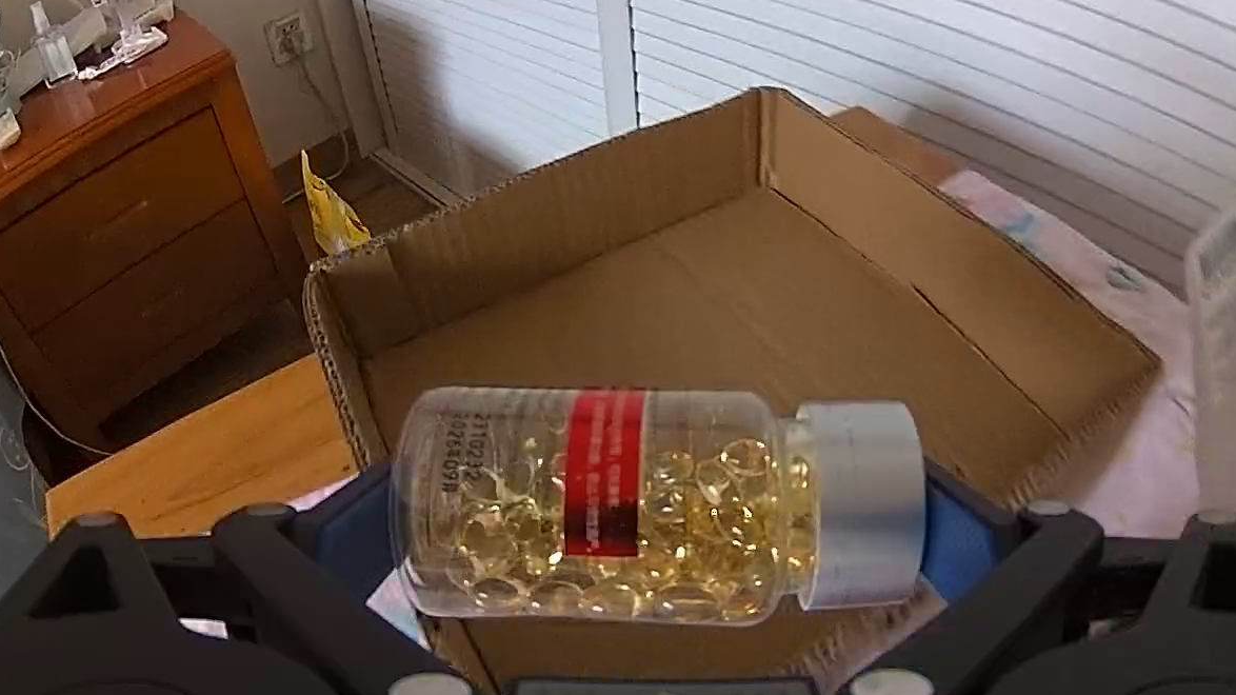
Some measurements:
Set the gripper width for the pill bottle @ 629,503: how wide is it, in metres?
It's about 0.040 metres across.
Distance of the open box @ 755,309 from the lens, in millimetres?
The camera is 365 millimetres from the open box @ 755,309.
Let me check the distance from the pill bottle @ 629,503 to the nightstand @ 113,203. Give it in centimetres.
They're about 99.1 centimetres apart.
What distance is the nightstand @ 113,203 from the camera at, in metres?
It's roughly 0.821 metres from the lens.
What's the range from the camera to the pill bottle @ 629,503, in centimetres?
Approximately 12.2 centimetres.
